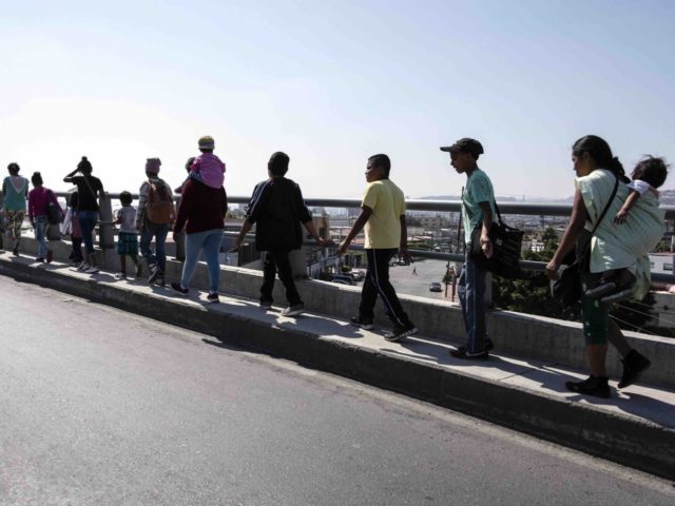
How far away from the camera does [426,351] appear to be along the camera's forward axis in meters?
5.35

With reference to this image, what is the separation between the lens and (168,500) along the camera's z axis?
3211 mm

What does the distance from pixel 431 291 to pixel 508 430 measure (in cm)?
181

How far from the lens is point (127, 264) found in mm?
9938

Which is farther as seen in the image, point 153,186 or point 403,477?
point 153,186

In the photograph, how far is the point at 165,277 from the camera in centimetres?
918

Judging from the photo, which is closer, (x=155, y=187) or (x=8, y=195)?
(x=155, y=187)

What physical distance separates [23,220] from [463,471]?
1135cm

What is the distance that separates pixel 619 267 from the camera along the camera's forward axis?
403 cm

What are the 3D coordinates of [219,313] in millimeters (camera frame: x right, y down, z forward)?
(-1270, 655, 6930)

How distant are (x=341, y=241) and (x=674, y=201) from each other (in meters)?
3.17

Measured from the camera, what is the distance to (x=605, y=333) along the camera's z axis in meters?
4.23

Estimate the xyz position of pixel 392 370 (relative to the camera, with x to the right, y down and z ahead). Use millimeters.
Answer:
(443, 940, 5129)

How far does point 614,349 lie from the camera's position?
4762mm

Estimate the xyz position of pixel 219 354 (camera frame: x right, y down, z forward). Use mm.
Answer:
(-1123, 972, 6129)

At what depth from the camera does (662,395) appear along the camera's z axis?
4262 mm

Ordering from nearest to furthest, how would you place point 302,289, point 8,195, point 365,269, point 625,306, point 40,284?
point 625,306 < point 365,269 < point 302,289 < point 40,284 < point 8,195

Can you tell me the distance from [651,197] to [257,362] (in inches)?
140

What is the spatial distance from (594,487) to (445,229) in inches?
119

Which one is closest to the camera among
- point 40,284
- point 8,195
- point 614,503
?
point 614,503

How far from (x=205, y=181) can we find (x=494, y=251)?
12.7 ft

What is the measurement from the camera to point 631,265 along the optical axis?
4.05 m

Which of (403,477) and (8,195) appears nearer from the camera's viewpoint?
(403,477)
